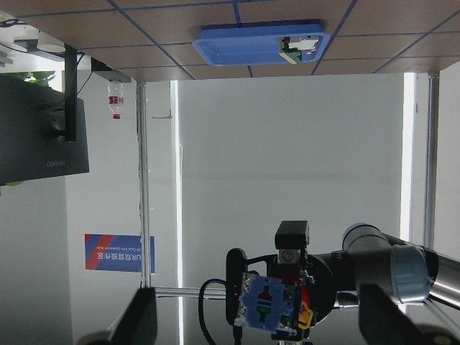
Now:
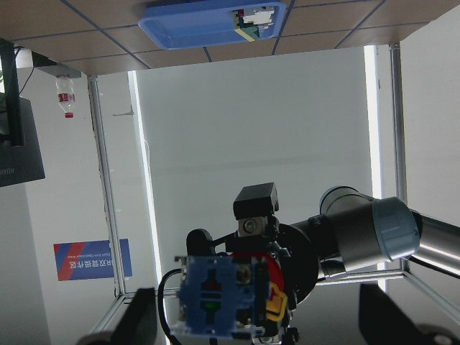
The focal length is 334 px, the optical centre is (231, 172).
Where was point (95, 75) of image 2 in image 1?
[144, 82]
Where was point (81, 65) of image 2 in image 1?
[132, 72]
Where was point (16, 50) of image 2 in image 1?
[79, 56]
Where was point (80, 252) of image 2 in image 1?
[109, 244]
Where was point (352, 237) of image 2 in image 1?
moved
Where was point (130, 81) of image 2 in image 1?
[171, 87]
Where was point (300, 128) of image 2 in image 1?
[332, 145]
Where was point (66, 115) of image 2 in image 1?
[114, 116]
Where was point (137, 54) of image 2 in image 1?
[185, 67]
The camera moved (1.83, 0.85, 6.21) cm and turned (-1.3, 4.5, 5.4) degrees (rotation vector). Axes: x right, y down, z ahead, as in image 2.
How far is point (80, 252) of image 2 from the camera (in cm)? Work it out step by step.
Same point in image 1: (109, 244)
Lens distortion: small
Corrected for the turn = (109, 244) rotated by (1.3, -4.5, -5.4) degrees = (86, 251)
Disparity in x = 86 − 80 = 6 px, too small to triangulate
Estimated depth ≈ 256.5 cm
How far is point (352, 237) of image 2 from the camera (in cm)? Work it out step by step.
Same point in image 1: it moved, so can't triangulate
Estimated depth ≈ 39.7 cm
